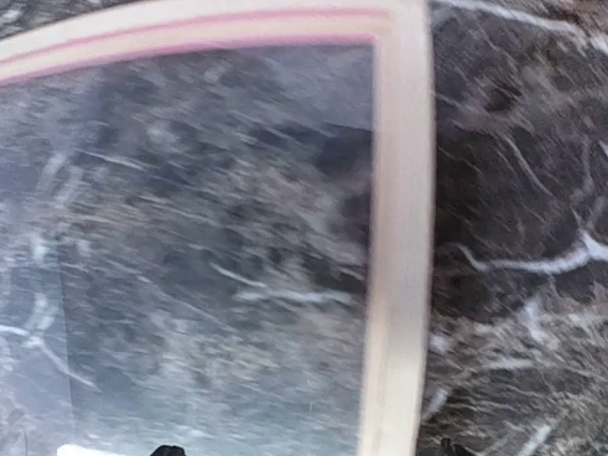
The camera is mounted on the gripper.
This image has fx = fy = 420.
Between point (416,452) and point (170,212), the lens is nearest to point (416,452).
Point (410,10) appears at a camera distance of 17 centimetres.
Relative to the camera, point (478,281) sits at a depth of 16 centimetres.
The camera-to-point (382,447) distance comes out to 16 centimetres.
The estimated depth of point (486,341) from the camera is 16 centimetres.
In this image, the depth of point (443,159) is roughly 17 centimetres.
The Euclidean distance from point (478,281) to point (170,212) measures 13 centimetres.
